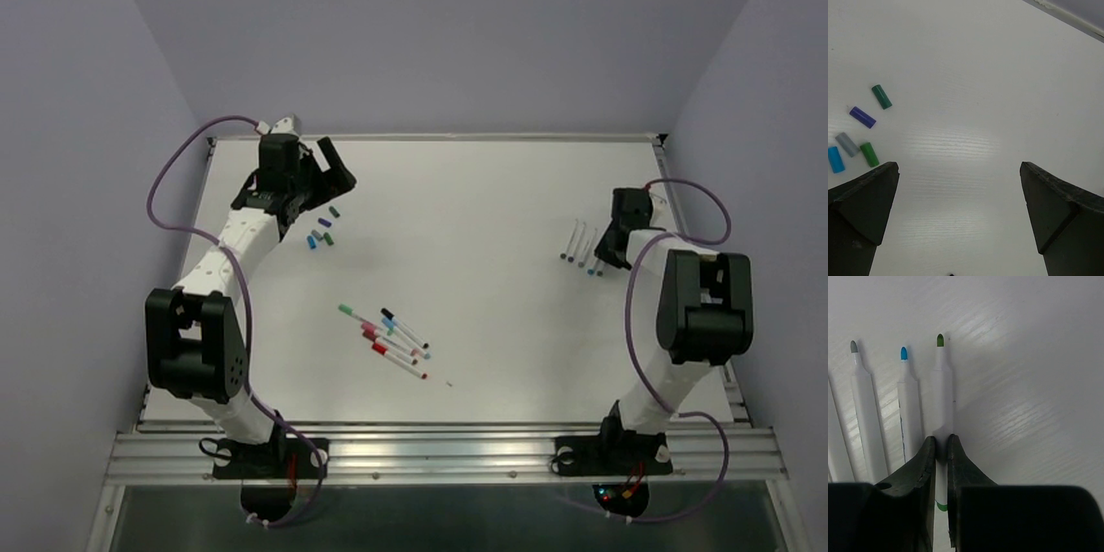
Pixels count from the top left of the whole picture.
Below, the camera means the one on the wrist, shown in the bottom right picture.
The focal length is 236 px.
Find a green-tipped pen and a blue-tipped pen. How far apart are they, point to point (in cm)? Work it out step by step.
Green-tipped pen: pixel (942, 386), depth ≈ 14.6 cm
Blue-tipped pen: pixel (908, 403), depth ≈ 14.7 cm
Gap across the image ≈ 2.4 cm
Depth gap = 14.7 - 14.6 = 0.1 cm
Total distance = sqrt(gap across the image^2 + depth gap^2) = sqrt(2.4^2 + 0.1^2) = 2.4 cm
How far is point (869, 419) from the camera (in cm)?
14.9
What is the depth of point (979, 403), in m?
0.15
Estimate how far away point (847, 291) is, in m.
0.14
